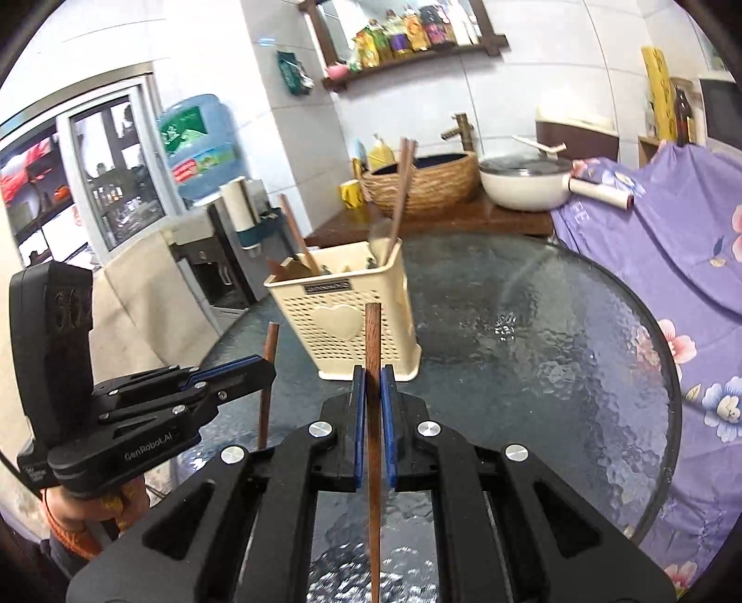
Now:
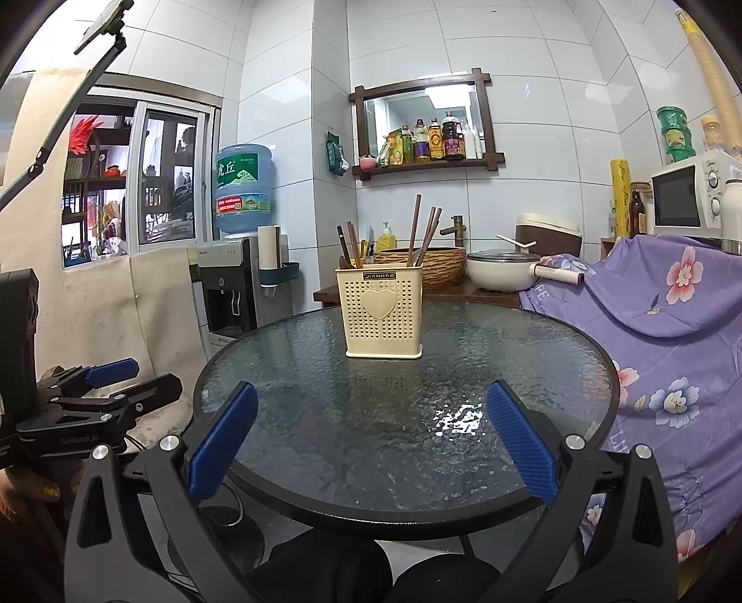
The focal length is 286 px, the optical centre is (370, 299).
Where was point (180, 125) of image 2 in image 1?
[115, 109]
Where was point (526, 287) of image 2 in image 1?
[559, 204]
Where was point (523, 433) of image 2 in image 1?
on the gripper
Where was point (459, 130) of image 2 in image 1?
[442, 14]
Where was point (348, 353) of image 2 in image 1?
[323, 374]
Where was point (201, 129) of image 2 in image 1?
[137, 103]
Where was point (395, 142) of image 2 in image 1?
[364, 41]
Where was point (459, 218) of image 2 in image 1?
[463, 117]
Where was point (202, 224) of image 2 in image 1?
[170, 196]
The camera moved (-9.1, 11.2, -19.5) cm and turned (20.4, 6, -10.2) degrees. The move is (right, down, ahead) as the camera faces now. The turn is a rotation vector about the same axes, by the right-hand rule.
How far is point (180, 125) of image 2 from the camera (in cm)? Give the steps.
In image 1: (115, 109)
Lens distortion: too large to triangulate
Depth ≈ 96.3 cm
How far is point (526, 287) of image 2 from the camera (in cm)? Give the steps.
In image 1: (559, 204)
Lens distortion: too large to triangulate
Depth ≈ 88.0 cm
